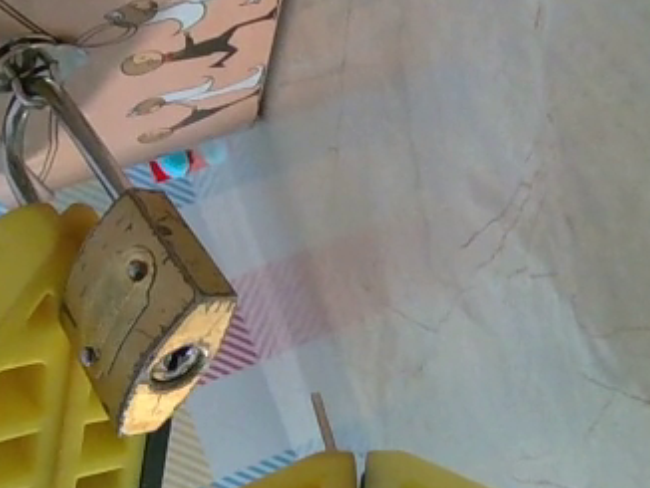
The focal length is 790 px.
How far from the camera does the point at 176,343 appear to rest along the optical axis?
0.382 feet

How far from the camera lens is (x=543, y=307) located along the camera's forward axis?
0.358ft

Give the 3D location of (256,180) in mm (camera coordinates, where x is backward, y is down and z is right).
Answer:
(-332, -27, -29)

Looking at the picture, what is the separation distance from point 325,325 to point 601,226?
208 mm

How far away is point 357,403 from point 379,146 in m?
0.152

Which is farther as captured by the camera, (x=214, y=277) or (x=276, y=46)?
(x=276, y=46)

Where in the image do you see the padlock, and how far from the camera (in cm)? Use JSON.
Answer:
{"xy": [146, 309], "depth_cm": 11.7}

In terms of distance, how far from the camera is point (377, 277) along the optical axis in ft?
0.634

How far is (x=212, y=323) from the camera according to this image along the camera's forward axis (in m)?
0.118

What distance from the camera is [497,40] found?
9.4 centimetres

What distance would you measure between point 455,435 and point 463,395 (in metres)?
0.020

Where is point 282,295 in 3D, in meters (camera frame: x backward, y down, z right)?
(-0.378, 0.024, -0.020)

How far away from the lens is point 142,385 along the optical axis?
0.118m

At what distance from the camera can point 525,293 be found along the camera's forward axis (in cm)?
11.3

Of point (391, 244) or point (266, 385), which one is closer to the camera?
point (391, 244)

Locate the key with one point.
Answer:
[320,421]

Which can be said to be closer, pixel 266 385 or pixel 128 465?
pixel 128 465

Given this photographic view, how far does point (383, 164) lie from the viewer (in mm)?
155

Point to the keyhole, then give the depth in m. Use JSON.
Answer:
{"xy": [180, 365], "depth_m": 0.121}

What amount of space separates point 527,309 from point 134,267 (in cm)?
5.9
